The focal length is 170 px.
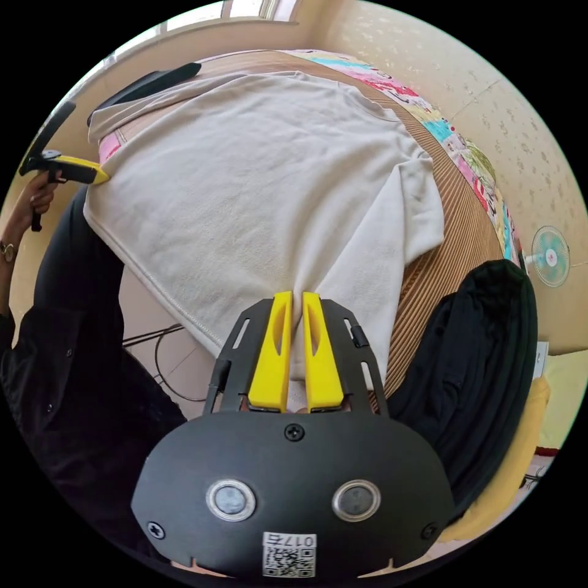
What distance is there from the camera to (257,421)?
4.6 cm

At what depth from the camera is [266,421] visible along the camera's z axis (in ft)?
0.153
